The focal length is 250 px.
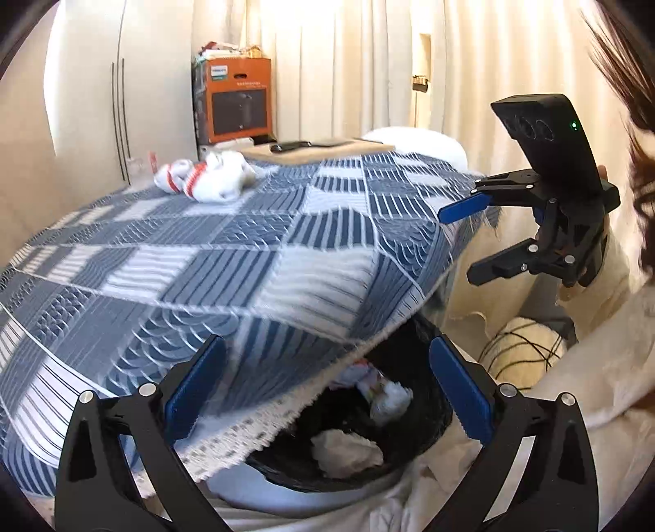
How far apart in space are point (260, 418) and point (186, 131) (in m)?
1.727

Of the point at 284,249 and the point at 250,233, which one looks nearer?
the point at 284,249

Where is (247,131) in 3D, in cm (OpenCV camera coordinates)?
(-48.8, -83.4, 135.5)

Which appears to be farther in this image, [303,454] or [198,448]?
[303,454]

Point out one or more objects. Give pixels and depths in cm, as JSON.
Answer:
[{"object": "orange box", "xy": [238, 100], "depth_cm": 119.7}]

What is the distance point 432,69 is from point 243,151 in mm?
805

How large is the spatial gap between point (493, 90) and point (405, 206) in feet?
2.633

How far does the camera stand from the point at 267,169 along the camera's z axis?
16.85 inches

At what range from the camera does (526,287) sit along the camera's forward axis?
79.7 cm

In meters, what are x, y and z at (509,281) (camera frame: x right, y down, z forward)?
(0.791, 0.067, 0.881)

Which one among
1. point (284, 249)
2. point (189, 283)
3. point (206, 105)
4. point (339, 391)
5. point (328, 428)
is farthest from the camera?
point (206, 105)

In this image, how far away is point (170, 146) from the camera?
1248 mm

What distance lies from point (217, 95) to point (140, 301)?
4.791 ft

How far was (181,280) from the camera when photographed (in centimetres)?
16.4

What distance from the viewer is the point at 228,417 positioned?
119 mm

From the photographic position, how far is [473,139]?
738mm

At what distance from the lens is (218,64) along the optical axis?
38.57 inches

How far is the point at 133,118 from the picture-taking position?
0.969m
